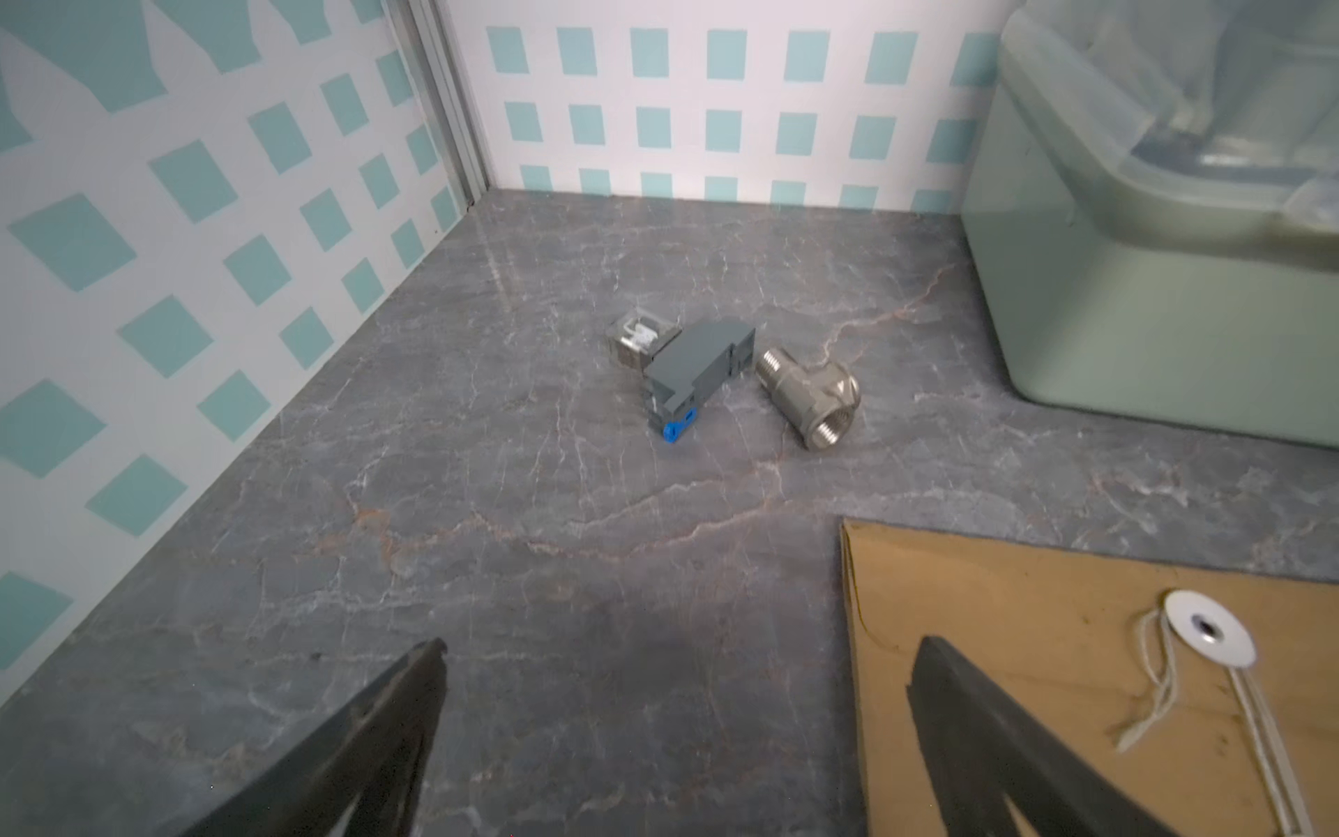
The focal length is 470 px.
The small disc: which way does the small metal fitting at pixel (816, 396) have to move to get there, right or left?
right
To place the small disc at the small metal fitting, would a person move it down or up in the picture?
up
Quick check: is the small metal fitting too wide for fingers that open to 30 millimetres? Answer yes or no.
yes
